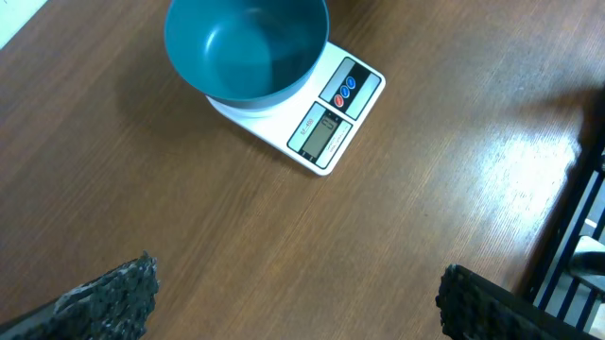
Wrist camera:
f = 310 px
Cam view up-or-down from the gripper axis for the blue bowl near column 247, row 43 - Up
the blue bowl near column 247, row 43 left-right relation to gripper - Left
the blue bowl near column 247, row 43 ahead of fingertips along the gripper's pointing direction - 337 millimeters
depth to the white scale near column 309, row 126 - 373 millimeters
the white scale near column 309, row 126 offset from gripper (L/R) - Right by 8 millimeters
